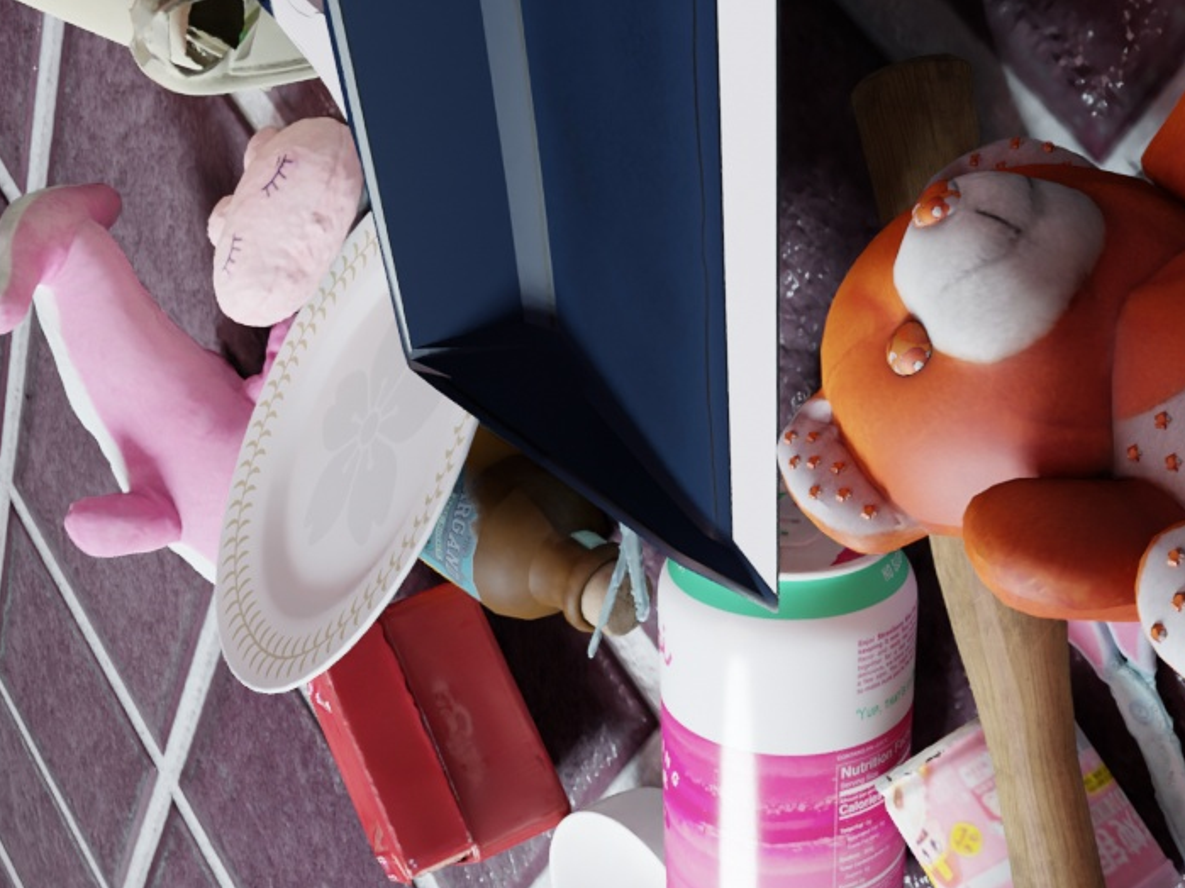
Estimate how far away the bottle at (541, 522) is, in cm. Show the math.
Edge pixels: (451, 491), (637, 625)
Physical size ≈ 9.9 cm
Size in the image = √((637 - 451)² + (625 - 491)²) = 229 px
Focal length ≈ 1560 px
Distance = focal length · physical size / size in the image = 1560 · 9.9 / 229 = 67.4 cm
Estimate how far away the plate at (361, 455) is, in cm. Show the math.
Edge pixels: (370, 218), (259, 692)
Physical size ≈ 21.2 cm
Size in the image = √((370 - 259)² + (692 - 218)²) = 487 px
Distance = focal length · physical size / size in the image = 1560 · 21.2 / 487 = 67.9 cm
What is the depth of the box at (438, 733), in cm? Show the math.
Edge pixels: (388, 605), (499, 853)
Physical size ≈ 13.0 cm
Size in the image = √((499 - 388)² + (853 - 605)²) = 272 px
Distance = focal length · physical size / size in the image = 1560 · 13.0 / 272 = 74.6 cm
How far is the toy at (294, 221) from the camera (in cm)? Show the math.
Edge pixels: (336, 119), (229, 318)
Physical size ≈ 11.0 cm
Size in the image = √((336 - 229)² + (318 - 119)²) = 226 px
Distance = focal length · physical size / size in the image = 1560 · 11.0 / 226 = 75.9 cm
